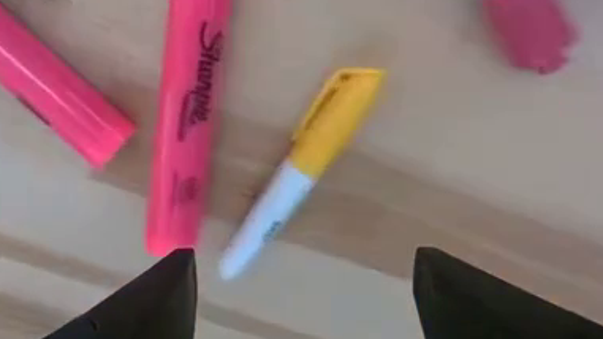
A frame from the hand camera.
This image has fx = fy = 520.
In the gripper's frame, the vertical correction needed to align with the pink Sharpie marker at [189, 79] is 3 centimetres up.
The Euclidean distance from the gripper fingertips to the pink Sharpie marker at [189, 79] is 7 centimetres.
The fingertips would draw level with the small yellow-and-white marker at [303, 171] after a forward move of 5 centimetres.
